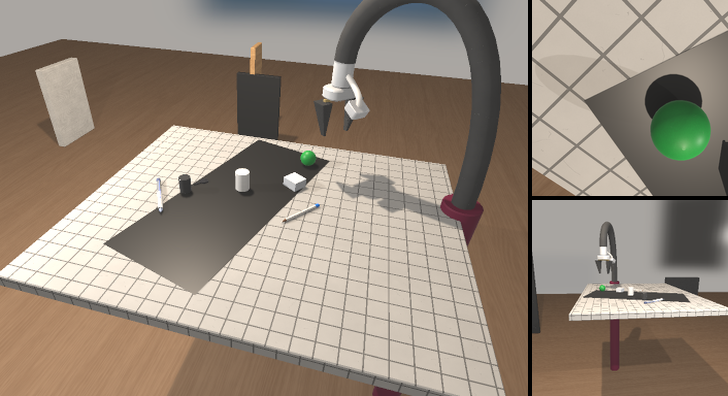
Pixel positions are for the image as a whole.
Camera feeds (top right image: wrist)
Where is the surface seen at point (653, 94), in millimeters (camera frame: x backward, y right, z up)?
(-216, 17, 2)

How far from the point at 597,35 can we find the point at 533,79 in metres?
0.06

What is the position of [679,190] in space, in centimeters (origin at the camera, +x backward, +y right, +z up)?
(-26.3, 4.6, -8.5)

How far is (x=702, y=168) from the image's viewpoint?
0.25m

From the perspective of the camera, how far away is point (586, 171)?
0.26m

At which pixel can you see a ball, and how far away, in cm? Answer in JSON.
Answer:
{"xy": [680, 130], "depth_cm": 18.3}

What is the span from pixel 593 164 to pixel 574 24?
0.397 feet

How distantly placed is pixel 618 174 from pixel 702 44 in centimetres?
13.4

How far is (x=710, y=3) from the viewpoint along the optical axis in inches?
7.19

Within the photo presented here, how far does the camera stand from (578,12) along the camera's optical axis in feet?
0.62

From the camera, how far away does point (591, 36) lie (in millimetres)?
197

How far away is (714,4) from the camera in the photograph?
0.600 ft

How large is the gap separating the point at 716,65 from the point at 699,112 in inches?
1.47

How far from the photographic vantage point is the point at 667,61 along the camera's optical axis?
20.3 centimetres

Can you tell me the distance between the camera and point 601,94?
21.8 centimetres
